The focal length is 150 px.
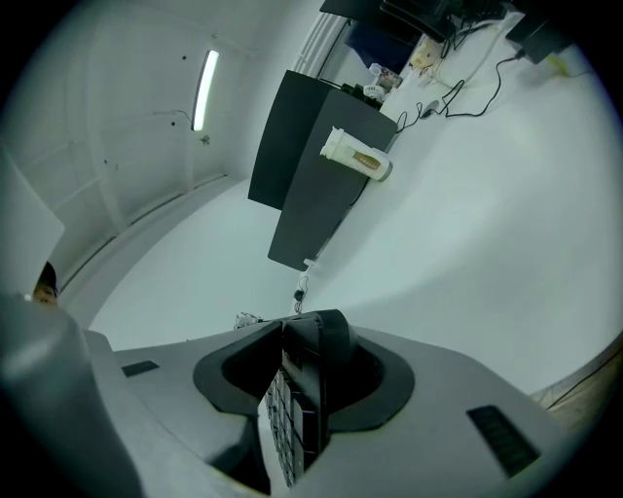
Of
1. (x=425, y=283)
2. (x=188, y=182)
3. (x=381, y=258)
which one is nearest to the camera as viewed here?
(x=425, y=283)

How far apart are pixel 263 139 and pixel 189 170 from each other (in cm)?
285.9

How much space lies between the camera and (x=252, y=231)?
2.118 metres

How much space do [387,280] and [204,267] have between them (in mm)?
1816

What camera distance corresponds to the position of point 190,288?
1261 millimetres

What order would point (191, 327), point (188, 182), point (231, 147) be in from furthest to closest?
point (231, 147), point (188, 182), point (191, 327)

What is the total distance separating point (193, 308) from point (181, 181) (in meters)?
2.619

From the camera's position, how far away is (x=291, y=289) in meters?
1.671

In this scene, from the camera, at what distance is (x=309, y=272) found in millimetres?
826

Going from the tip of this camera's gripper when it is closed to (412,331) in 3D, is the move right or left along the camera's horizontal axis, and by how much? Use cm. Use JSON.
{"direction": "right", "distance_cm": 13.4}

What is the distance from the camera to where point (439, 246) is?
0.155 m

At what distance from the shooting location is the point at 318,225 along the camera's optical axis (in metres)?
0.635

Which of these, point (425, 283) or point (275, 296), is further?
point (275, 296)

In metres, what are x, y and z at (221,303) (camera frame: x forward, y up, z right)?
(1.292, -0.539, -0.863)

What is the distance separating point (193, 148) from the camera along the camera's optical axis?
195.6 cm

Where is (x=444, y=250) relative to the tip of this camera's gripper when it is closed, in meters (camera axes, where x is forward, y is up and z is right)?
(0.039, 0.052, 0.176)

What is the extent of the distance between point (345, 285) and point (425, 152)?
363mm

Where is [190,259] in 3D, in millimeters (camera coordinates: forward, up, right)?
(1475, -113, -1401)

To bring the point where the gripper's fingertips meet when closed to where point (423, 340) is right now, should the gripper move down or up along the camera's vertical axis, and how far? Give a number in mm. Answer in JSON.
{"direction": "down", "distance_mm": 49}

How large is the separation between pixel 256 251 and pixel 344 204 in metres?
1.584

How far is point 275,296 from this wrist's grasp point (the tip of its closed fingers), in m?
1.547

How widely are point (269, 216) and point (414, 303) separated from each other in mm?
2569

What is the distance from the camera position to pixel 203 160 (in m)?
2.469

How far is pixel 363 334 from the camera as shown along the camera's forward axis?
0.272 feet

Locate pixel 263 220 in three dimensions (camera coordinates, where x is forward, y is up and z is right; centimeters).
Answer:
(238.2, 49.2, -75.8)

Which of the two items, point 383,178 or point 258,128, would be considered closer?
point 383,178

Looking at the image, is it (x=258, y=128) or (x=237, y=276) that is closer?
(x=237, y=276)
